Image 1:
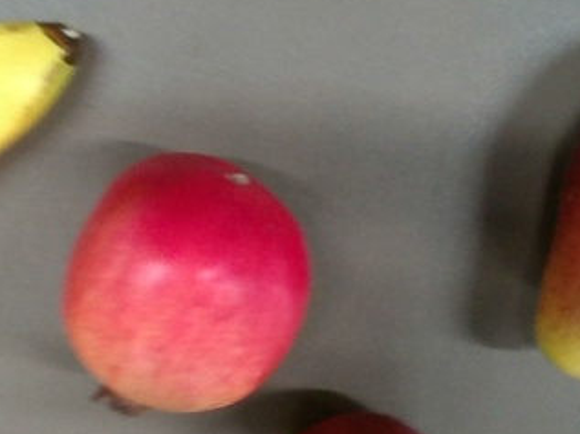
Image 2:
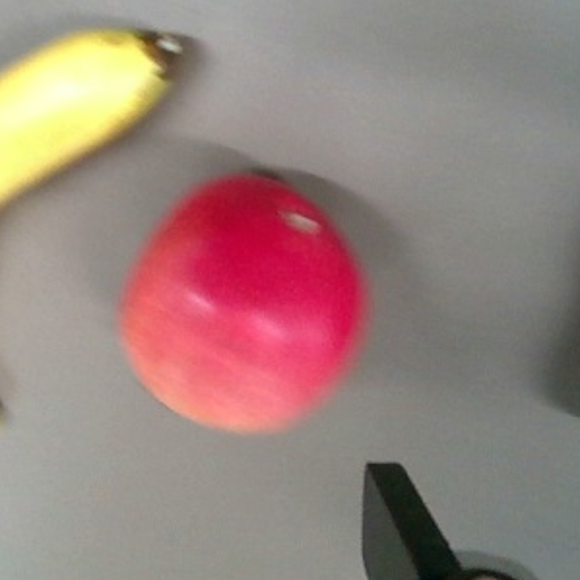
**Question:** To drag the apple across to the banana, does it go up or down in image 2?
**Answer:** up

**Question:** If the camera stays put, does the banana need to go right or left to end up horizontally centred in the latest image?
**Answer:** right

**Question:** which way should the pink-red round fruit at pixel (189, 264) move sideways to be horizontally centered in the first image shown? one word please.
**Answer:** right

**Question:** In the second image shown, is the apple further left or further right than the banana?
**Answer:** right

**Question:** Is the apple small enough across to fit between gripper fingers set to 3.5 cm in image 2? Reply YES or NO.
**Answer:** NO

